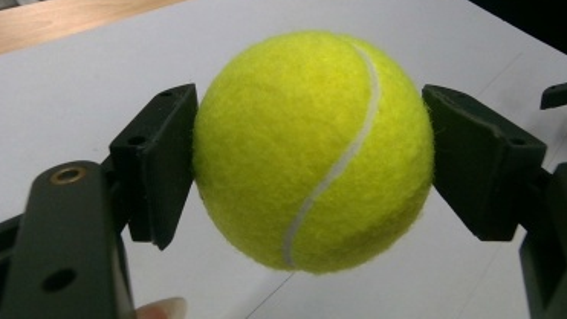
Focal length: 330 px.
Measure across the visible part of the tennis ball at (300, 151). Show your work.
True size ≈ 6.4 cm
Opposite edges: (194, 151), (431, 151)
Apparent size = 431 − 194 = 237 px
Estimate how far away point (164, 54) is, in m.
0.32
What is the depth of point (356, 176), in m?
0.07
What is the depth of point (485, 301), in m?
0.23
